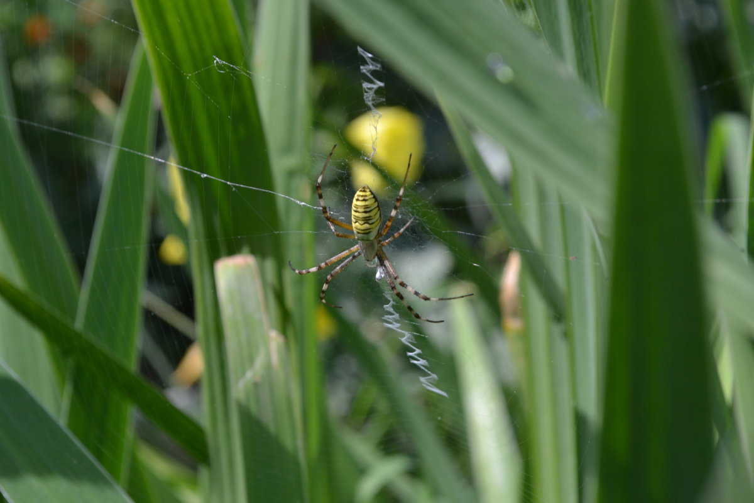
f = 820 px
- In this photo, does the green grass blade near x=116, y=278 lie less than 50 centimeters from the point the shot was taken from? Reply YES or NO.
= YES
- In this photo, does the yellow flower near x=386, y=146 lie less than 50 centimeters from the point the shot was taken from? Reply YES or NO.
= YES
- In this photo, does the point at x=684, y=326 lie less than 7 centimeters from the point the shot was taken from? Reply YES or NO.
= NO
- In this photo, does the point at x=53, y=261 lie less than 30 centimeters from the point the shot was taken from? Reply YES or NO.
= YES
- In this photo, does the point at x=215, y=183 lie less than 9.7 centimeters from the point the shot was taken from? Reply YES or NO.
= NO
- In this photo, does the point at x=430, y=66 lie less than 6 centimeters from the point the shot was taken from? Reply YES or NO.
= NO
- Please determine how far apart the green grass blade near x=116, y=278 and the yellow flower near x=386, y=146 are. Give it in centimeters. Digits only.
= 11.1
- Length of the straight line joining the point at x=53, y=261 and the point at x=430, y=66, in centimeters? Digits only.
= 10.8
